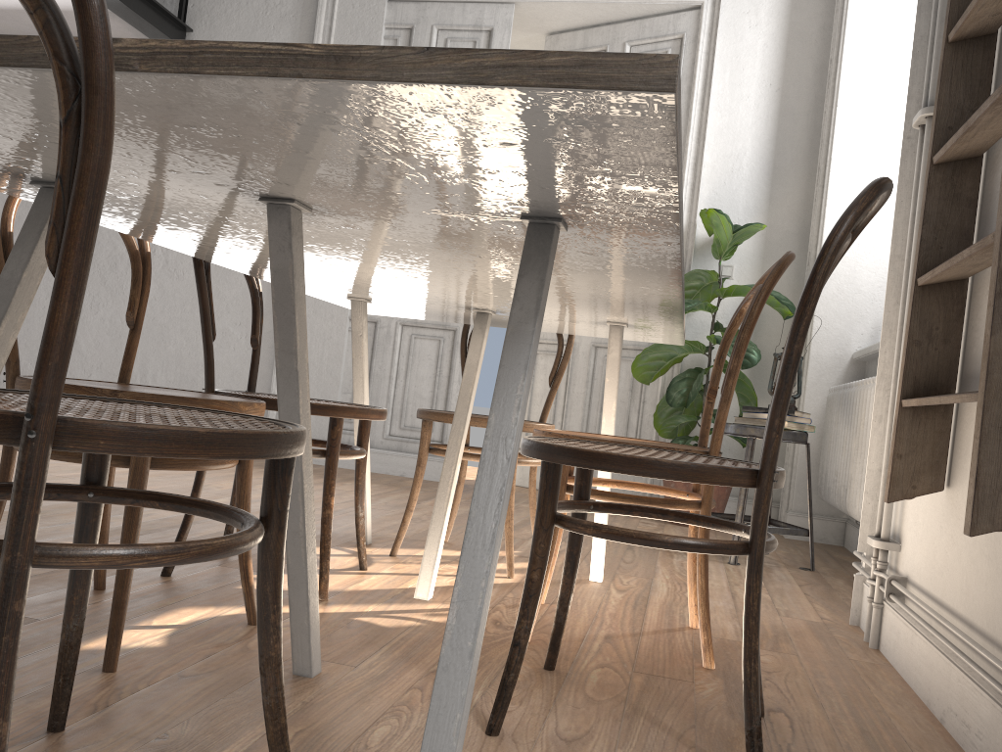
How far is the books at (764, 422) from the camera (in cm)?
341.7
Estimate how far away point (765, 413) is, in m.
3.390
